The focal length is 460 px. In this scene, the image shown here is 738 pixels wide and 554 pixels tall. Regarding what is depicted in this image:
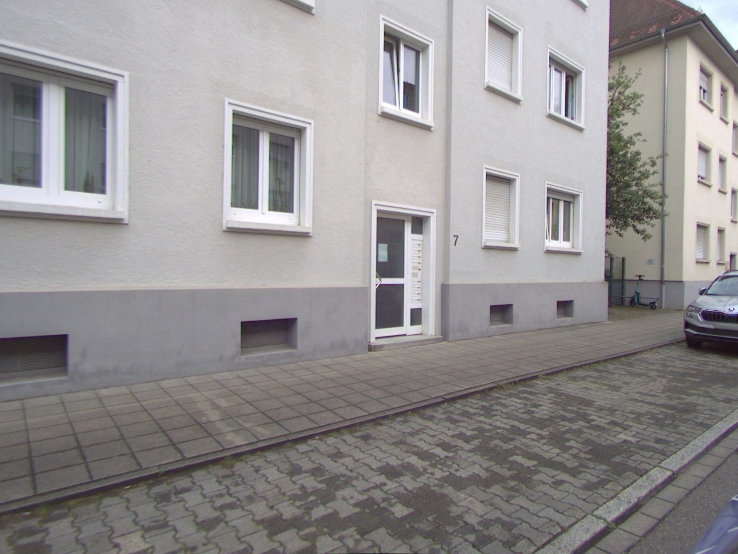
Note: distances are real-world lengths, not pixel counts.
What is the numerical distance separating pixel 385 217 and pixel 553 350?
12.1ft

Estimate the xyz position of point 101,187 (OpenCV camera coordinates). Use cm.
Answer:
(-304, -97, 525)

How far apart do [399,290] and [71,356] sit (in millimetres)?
5107

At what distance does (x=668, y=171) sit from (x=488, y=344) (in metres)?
13.8

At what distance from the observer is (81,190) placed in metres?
5.13

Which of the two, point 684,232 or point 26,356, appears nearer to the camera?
point 26,356

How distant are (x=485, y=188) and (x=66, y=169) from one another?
7.03 meters

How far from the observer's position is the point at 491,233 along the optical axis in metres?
9.56

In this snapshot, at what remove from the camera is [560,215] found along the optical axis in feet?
37.7

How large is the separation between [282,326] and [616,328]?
28.1ft

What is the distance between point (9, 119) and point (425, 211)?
234 inches

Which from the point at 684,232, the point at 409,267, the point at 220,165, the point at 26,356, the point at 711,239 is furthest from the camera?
the point at 711,239

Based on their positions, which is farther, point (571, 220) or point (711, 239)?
point (711, 239)

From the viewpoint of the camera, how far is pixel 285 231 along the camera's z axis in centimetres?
640

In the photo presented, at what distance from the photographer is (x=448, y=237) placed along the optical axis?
28.3 ft

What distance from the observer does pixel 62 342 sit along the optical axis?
4.91 metres

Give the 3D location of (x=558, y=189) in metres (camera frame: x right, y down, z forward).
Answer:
(4.71, -2.10, 11.27)

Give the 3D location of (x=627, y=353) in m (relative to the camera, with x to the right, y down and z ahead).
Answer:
(4.68, 1.32, 8.18)

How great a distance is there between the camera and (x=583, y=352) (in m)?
7.88

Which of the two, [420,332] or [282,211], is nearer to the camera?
[282,211]

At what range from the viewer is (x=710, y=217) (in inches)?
732

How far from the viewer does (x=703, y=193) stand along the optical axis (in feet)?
59.0

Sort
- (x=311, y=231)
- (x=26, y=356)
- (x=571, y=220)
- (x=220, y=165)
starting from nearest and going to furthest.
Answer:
(x=26, y=356) < (x=220, y=165) < (x=311, y=231) < (x=571, y=220)
